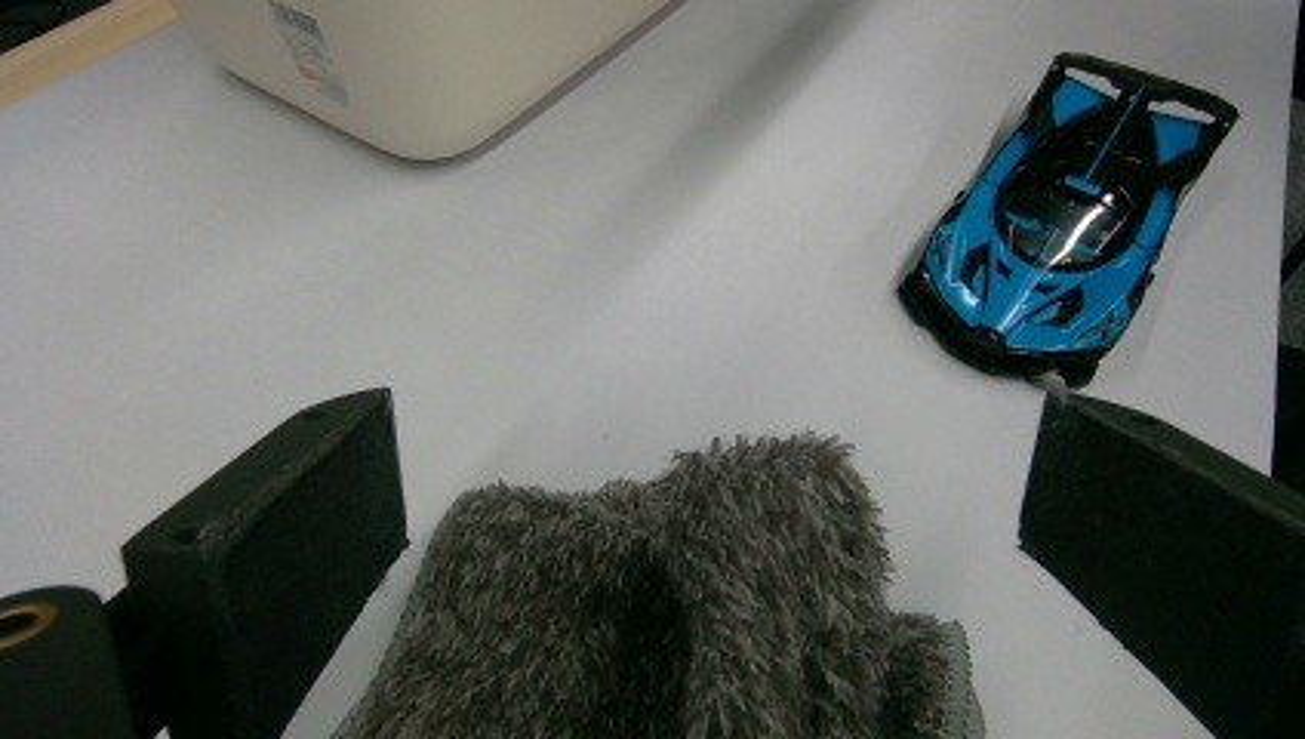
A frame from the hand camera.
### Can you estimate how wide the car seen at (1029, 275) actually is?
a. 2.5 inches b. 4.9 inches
a

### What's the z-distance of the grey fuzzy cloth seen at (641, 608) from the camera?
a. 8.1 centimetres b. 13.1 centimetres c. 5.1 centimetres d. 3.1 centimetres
b

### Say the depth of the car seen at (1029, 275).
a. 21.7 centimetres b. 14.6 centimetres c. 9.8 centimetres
a

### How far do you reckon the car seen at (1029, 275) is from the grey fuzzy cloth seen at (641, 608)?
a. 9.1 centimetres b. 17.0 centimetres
b

